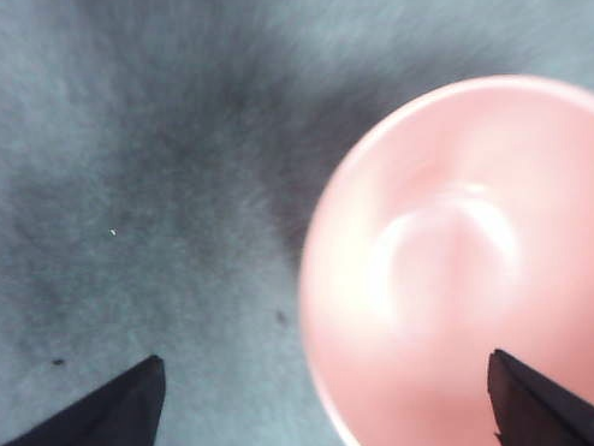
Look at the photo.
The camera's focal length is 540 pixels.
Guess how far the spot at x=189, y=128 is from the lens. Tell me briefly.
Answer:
It's roughly 0.195 m from the lens.
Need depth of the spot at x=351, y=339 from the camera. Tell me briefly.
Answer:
Roughly 0.170 m from the viewpoint.
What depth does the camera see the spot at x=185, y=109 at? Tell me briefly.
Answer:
Roughly 0.195 m from the viewpoint.
